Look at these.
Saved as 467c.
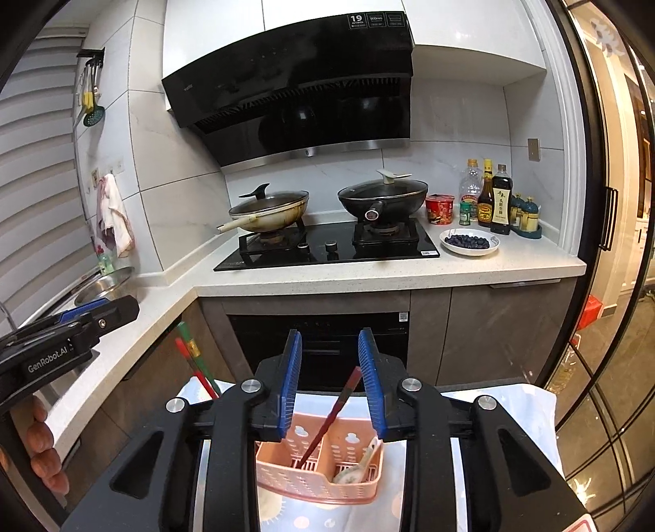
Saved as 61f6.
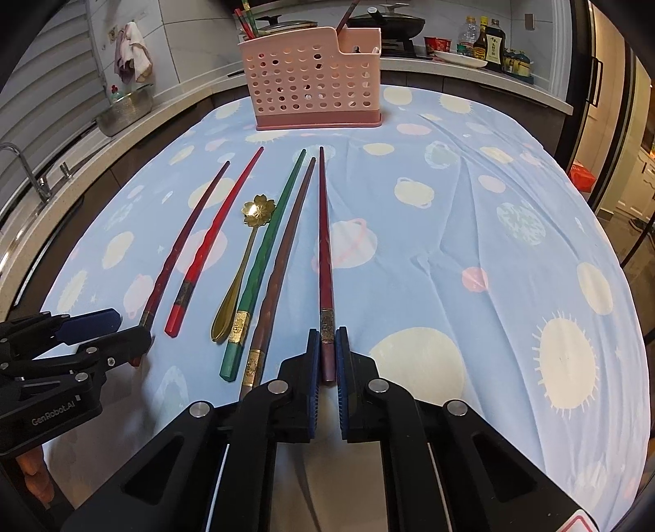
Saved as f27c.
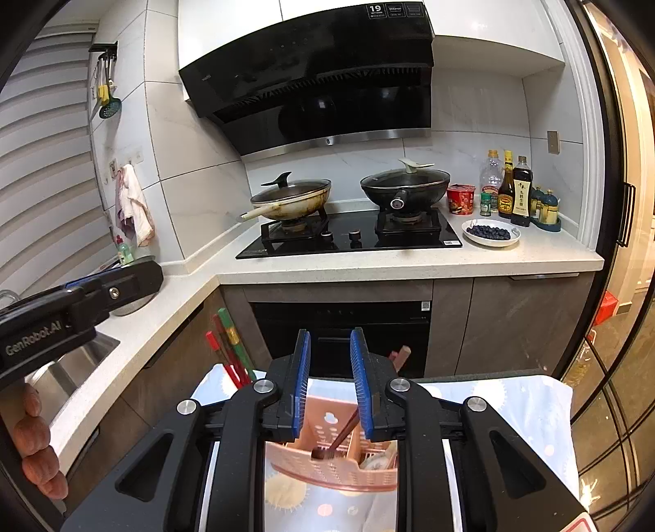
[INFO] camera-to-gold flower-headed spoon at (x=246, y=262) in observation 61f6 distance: 16.6cm.
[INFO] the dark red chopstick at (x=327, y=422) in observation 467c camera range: 21.7cm.
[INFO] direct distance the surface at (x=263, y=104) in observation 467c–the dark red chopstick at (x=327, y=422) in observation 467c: 100.2cm.
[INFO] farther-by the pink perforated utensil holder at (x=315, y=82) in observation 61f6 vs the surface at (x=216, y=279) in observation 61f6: 9.4cm.
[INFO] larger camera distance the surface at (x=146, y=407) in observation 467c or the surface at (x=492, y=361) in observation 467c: The surface at (x=492, y=361) in observation 467c.
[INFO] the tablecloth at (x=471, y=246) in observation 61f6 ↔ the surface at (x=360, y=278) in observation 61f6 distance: 8.3cm.
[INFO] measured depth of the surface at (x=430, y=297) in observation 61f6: 13.6cm.
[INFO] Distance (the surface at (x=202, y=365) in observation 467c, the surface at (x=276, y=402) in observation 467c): 20.7cm.
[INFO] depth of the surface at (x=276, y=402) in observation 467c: 7.3cm.
